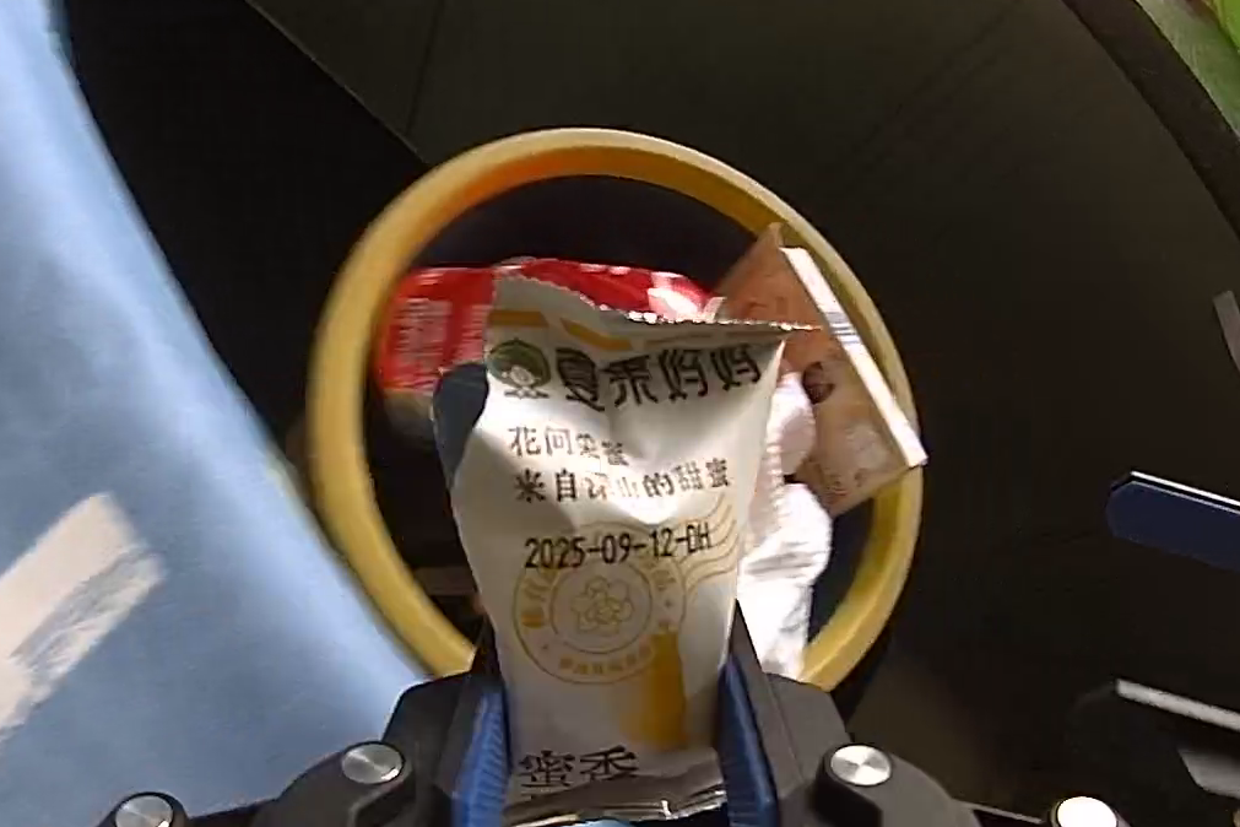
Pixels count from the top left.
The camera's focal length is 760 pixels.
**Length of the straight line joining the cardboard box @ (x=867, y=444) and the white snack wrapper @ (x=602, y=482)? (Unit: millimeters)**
201 mm

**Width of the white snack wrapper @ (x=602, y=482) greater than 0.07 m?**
no

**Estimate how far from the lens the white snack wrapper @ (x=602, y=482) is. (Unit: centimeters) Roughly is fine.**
10 cm

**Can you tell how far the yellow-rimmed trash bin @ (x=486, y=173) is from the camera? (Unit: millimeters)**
263 mm

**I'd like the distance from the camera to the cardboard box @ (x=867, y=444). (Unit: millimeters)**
274 mm

